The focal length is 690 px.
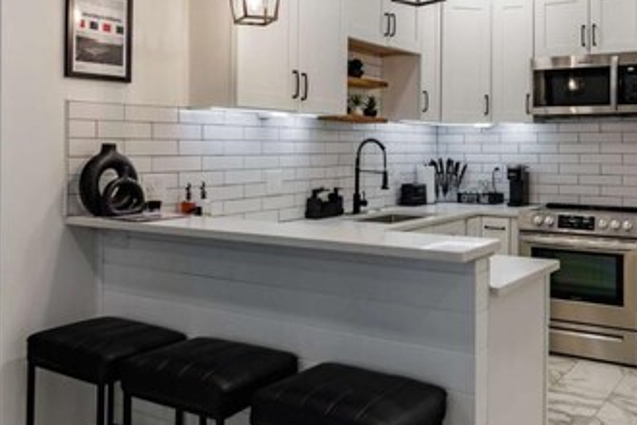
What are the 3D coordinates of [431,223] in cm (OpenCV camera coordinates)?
(71, 6, 433)

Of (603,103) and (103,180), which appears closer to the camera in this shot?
(103,180)

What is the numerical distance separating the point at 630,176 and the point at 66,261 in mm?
3848

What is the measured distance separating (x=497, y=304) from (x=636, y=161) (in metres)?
3.23

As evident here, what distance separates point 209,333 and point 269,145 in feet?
5.10

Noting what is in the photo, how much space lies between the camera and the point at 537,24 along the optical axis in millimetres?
4835

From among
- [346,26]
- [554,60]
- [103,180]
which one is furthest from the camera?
[554,60]

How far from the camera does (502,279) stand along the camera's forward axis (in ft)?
7.39

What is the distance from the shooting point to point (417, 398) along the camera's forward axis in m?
2.02

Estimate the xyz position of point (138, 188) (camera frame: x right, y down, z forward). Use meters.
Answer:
(-0.77, -0.11, 3.03)

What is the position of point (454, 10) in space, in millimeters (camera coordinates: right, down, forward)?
(1018, -1509, 5016)

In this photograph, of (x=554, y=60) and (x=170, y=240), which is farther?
(x=554, y=60)

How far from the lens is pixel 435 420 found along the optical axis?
6.76 feet

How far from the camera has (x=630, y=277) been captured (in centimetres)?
430

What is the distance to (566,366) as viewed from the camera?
441 cm

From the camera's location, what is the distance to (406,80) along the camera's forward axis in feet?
16.0

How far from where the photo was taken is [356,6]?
4.03 metres

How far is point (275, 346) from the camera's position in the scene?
2538 millimetres

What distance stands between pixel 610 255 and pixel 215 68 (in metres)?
2.77

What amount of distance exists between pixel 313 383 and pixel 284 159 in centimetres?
222

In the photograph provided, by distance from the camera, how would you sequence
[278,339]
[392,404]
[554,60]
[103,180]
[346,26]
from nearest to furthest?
[392,404], [278,339], [103,180], [346,26], [554,60]

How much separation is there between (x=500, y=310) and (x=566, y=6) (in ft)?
10.7

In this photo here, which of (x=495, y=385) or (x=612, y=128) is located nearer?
(x=495, y=385)
